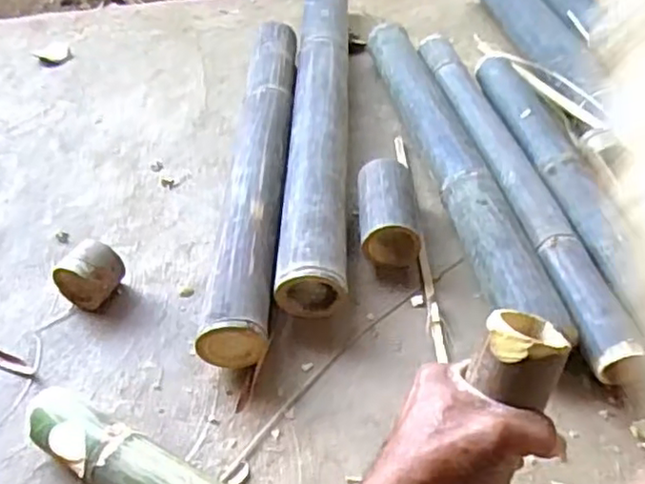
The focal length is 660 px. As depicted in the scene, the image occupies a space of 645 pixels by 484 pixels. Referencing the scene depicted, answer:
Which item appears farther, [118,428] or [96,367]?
[96,367]

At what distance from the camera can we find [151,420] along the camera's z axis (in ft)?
2.358

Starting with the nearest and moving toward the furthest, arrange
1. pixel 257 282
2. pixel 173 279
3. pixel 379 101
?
pixel 257 282 < pixel 173 279 < pixel 379 101

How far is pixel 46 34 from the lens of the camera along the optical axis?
1.297 m

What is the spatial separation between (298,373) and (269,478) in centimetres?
12.3

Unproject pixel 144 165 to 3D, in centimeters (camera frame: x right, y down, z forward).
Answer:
(-27.2, -11.7, 101.1)

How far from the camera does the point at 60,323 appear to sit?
82.3 centimetres

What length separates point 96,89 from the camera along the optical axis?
3.833ft

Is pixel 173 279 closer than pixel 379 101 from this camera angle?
Yes

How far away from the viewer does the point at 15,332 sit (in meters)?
0.811

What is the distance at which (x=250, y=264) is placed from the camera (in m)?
0.761

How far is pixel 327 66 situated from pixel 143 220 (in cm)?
36.5

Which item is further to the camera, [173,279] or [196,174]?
[196,174]

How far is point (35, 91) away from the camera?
3.846 ft

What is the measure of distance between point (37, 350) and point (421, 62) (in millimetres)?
703

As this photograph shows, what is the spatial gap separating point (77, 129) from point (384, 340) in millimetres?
655

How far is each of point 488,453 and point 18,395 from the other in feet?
1.858

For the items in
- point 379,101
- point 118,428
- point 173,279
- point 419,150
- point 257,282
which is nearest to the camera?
point 118,428

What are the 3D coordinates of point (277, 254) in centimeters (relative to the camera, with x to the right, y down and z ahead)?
(-5.4, 1.5, 79.6)

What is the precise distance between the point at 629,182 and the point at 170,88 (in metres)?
0.920

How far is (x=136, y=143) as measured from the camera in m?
1.056

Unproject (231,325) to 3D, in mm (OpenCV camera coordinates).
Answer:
(-96, 88, 698)

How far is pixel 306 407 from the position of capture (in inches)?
28.07
